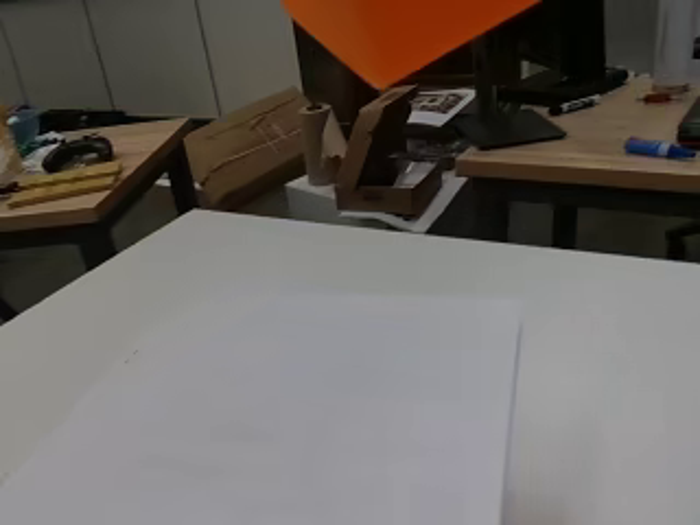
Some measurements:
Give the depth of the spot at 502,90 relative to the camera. about 4.8 feet
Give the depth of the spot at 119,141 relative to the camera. about 5.4 feet
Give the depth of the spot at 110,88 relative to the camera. about 15.0 feet
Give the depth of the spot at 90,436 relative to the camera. about 1.0 feet
